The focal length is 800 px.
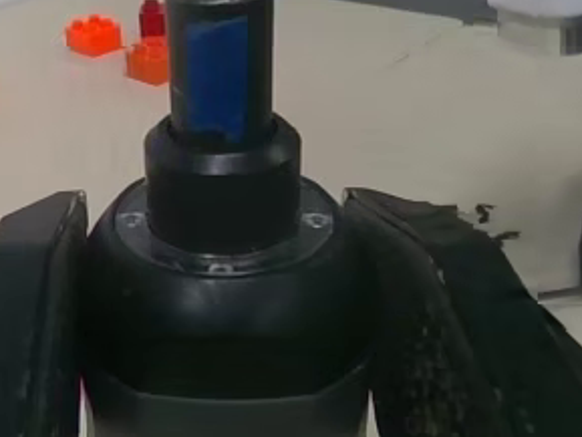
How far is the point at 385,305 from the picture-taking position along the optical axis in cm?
8.6

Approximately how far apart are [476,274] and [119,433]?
0.040 m

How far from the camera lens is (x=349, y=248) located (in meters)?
0.086

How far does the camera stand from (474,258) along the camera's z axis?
0.255ft

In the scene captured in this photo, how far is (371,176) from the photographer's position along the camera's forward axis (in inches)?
16.26

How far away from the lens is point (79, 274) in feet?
0.277

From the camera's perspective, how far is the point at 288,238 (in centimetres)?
8.4

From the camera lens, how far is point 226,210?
0.079m

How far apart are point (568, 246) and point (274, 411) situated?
0.295 meters

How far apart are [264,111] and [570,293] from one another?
27.0 cm

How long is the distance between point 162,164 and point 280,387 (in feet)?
0.081

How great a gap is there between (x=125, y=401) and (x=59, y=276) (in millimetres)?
16

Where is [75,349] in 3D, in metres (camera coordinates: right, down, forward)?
(-0.022, 0.014, 0.082)

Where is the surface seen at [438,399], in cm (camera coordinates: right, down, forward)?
(1.2, 1.6, 7.4)

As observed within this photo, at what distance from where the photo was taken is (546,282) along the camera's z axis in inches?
13.03

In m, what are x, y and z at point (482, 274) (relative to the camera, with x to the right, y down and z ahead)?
(0.017, 0.005, 0.076)

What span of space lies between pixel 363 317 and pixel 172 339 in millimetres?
20

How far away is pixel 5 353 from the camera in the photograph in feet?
0.210
